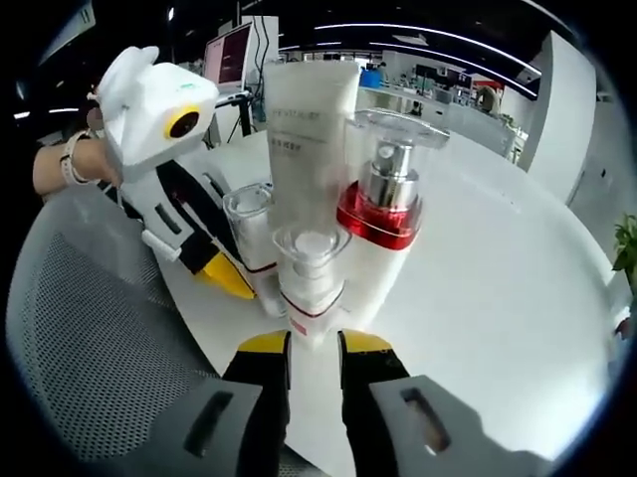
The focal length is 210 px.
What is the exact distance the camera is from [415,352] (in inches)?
5.95

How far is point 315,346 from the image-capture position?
0.491 feet

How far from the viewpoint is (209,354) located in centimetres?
14.8

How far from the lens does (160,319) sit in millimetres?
168

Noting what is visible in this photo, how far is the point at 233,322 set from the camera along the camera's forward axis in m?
0.173

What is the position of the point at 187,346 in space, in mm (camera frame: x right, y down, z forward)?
(-124, 104, 154)

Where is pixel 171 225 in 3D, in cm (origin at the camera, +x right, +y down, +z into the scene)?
(-9.8, -0.9, 11.7)

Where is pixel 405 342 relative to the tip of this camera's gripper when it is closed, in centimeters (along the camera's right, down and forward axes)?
(6.8, 3.8, 3.2)

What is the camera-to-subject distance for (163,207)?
11.4cm

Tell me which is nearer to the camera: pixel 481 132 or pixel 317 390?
pixel 317 390

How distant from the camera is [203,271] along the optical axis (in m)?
0.127

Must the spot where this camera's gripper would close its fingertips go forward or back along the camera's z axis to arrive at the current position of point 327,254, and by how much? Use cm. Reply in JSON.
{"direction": "back", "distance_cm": 4.8}

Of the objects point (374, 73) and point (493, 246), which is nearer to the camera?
point (493, 246)

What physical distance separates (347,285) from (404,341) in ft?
0.336

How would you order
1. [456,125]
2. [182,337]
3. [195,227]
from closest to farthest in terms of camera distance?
[195,227]
[182,337]
[456,125]

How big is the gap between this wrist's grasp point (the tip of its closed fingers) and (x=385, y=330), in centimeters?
7.1

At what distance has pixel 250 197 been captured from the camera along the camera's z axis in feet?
0.334

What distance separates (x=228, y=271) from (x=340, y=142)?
4.44 inches

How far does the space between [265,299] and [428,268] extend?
180 mm

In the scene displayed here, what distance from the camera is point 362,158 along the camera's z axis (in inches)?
3.12

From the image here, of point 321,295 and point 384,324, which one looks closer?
point 321,295

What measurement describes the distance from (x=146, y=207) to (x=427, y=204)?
1.169 feet

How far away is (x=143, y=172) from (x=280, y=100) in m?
0.100

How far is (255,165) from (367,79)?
2639 mm

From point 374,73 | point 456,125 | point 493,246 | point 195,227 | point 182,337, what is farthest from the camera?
point 374,73

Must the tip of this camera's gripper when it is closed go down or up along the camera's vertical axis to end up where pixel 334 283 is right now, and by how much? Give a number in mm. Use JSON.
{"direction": "up", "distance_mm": 34}

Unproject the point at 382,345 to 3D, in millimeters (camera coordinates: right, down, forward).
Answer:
(31, 51, 87)
